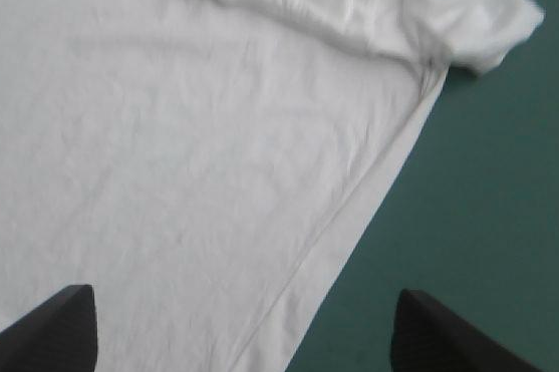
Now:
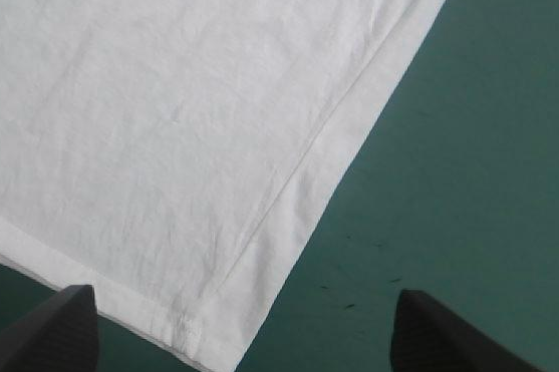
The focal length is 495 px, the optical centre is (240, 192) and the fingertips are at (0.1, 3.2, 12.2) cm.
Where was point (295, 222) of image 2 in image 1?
[283, 335]
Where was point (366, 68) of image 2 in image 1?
[345, 205]
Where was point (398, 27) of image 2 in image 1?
[371, 172]
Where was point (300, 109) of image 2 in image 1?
[288, 237]
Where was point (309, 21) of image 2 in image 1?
[296, 164]
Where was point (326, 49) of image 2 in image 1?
[310, 188]
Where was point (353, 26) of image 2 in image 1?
[333, 170]
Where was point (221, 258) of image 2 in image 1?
[215, 367]
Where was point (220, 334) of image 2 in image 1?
out of view
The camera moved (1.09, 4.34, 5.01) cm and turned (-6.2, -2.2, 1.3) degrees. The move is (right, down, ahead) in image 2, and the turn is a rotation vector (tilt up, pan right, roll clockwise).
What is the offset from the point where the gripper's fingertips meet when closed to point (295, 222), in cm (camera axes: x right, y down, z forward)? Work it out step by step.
Same point in image 1: (283, 335)
Lens distortion: small
Without the rotation = (283, 335) rotated by (6.2, 2.2, -1.3) degrees = (304, 278)
Parallax in y = 278 - 222 = 56 px
Pixels from centre = 278 - 192 = 86 px
Depth = (focal length * move down - pixels from centre * move ahead) / parallax = (495 * 4.34 - 86 * 5.01) / 56 = (2148.3 - 430.86) / 56 = 1717.44 / 56 = 30.7 cm
Right of the camera = (x - centre x) * depth / focal length = (295 - 240) * 30.7 / 495 = 3.4 cm
Down from the camera = (y - centre y) * depth / focal length = (222 - 192) * 30.7 / 495 = 1.9 cm
Offset = (right, down, depth) - fingertips = (3.4, 1.9, 30.7) - (0.1, 3.2, 12.2) = (3.3, -1.3, 18.5) cm
Between the fingers? no
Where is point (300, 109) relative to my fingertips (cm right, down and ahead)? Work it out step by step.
Same point in image 1: (288, 237)
Lens distortion: small
Without the rotation = (288, 237) rotated by (6.2, 2.2, -1.3) degrees = (307, 182)
Parallax in y = 182 - 109 = 73 px
Pixels from centre = 182 - 192 = -10 px
Depth = (focal length * move down - pixels from centre * move ahead) / parallax = (495 * 4.34 - (-10) * 5.01) / 73 = (2148.3 - (-50.1)) / 73 = 2198.4 / 73 = 30.1 cm
Right of the camera = (x - centre x) * depth / focal length = (300 - 240) * 30.1 / 495 = 3.6 cm
Down from the camera = (y - centre y) * depth / focal length = (109 - 192) * 30.1 / 495 = -5.0 cm
Offset = (right, down, depth) - fingertips = (3.6, -5.0, 30.1) - (0.1, 3.2, 12.2) = (3.5, -8.2, 17.9) cm
Between the fingers? no
